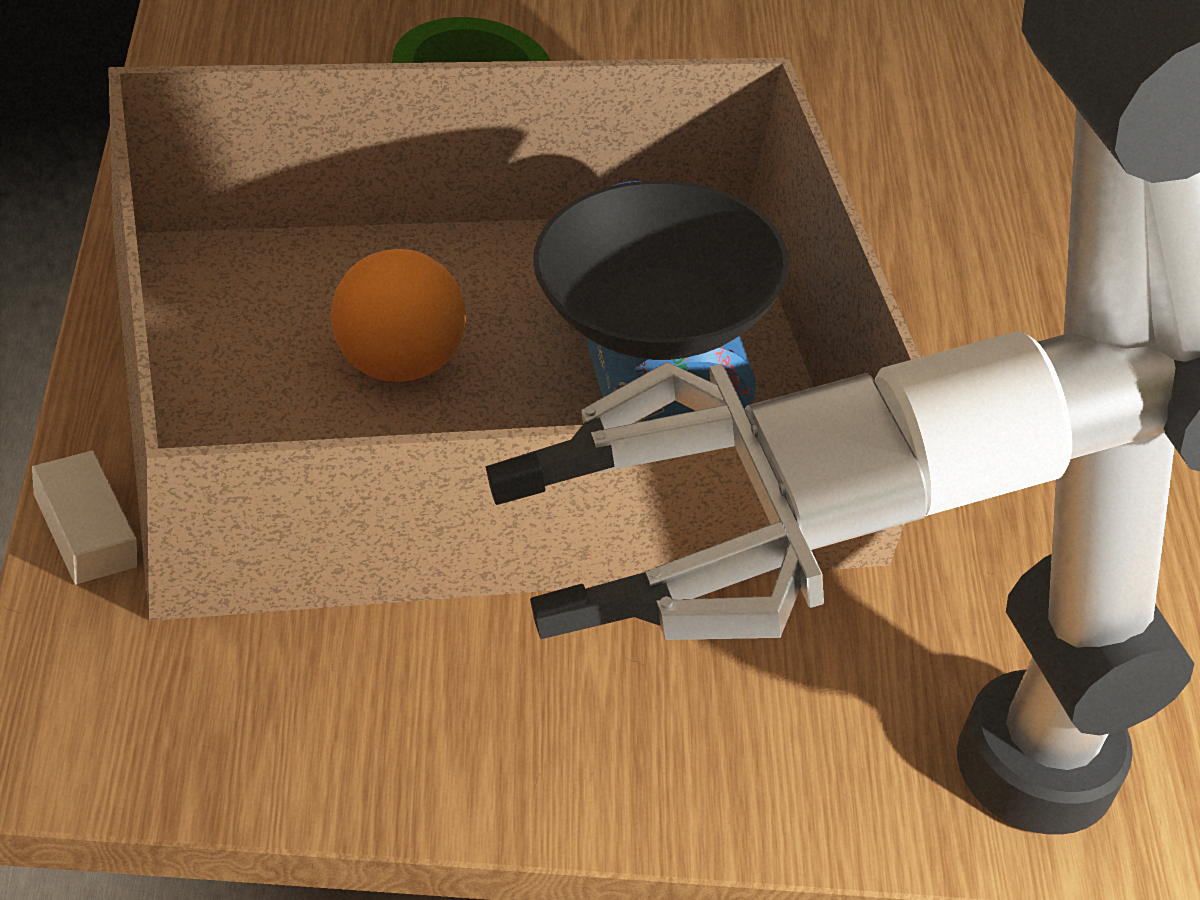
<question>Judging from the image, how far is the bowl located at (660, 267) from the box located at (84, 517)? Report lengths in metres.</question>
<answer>0.339 m</answer>
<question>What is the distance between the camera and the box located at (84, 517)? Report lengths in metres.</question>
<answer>1.111 m</answer>
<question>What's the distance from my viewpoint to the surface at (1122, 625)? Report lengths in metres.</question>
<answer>0.986 m</answer>
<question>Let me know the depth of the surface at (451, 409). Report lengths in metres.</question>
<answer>1.230 m</answer>
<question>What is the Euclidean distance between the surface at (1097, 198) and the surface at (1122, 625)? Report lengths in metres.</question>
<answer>0.270 m</answer>
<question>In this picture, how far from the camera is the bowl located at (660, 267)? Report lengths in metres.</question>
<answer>1.206 m</answer>
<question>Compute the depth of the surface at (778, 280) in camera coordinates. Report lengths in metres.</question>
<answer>1.147 m</answer>
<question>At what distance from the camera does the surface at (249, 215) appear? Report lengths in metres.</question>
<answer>1.305 m</answer>
